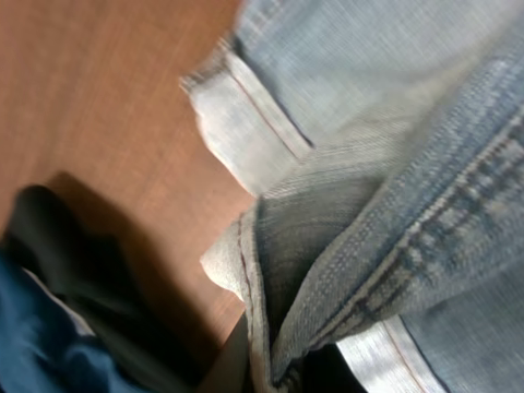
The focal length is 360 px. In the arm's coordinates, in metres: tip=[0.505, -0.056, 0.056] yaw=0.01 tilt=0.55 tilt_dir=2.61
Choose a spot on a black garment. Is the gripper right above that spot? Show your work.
Black garment: pixel (75, 260)
Going straight down, the gripper lands at: (348, 256)
Gap right in the image ≈ -0.130 m
Gap up in the image ≈ -0.015 m
Image right, in the arm's axes = (cos(yaw), sin(yaw)) = (cos(0.01), sin(0.01)) = (1.000, 0.010)
Image up, in the arm's axes = (-sin(yaw), cos(yaw)) = (-0.010, 1.000)
Move = gap right * image right + gap up * image up = -0.130 * (1.000, 0.010) + (-0.015) * (-0.010, 1.000) = (-0.130, -0.016) m
New position = tip + move = (0.505, -0.056) + (-0.130, -0.016) = (0.375, -0.072) m
Distance to move = sqrt((-0.130)^2 + (-0.016)^2) = 0.131 m
Lined up (within 0.02 m)? 0.131 >= 0.02, so no
